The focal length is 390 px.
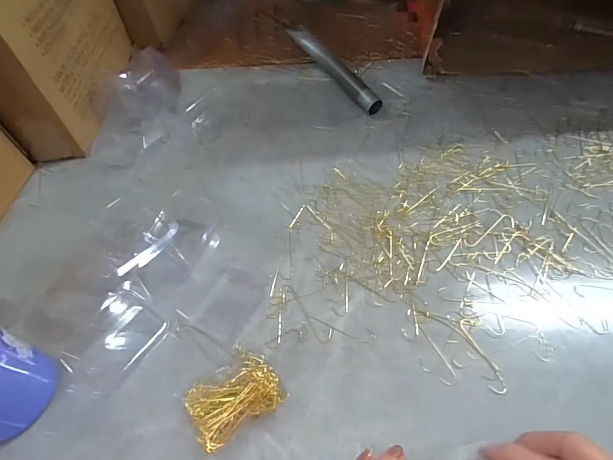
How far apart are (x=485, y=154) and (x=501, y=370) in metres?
0.258

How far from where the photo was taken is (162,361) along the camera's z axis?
34.3cm

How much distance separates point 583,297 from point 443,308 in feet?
0.416

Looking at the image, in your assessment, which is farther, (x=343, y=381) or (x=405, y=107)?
(x=405, y=107)

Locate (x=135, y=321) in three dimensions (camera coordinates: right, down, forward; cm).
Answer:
(-16.3, 8.7, 36.8)

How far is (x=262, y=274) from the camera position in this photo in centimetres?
38.3

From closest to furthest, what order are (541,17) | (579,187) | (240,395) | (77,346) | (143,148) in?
(240,395), (77,346), (579,187), (143,148), (541,17)

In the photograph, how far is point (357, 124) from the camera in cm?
50.8

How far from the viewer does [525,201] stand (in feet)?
1.361

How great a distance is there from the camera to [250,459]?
28.8cm

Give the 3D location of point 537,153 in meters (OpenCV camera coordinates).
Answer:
(0.272, -0.090, 0.455)

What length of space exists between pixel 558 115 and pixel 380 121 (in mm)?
225

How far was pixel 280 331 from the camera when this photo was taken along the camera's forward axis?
1.140 ft

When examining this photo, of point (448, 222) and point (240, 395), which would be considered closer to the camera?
point (240, 395)

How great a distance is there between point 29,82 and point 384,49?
1.632 feet

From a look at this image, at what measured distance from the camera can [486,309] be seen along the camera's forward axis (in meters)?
0.344

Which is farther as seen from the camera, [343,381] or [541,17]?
[541,17]

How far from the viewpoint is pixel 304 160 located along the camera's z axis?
1.565ft

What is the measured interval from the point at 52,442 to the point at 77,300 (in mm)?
129

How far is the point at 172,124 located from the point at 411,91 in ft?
1.106

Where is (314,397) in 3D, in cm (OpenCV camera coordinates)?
(0.7, 13.4, 30.9)

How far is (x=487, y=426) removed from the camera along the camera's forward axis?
0.950 ft

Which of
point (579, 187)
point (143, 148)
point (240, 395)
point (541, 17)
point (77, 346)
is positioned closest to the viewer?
point (240, 395)
